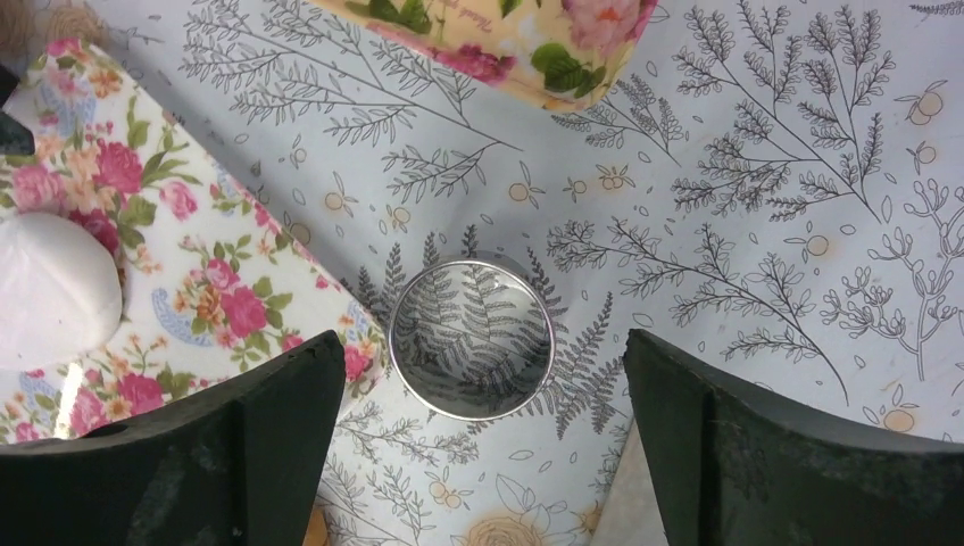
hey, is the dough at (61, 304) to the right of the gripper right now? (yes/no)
no
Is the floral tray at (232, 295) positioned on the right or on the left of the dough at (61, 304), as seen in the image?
right
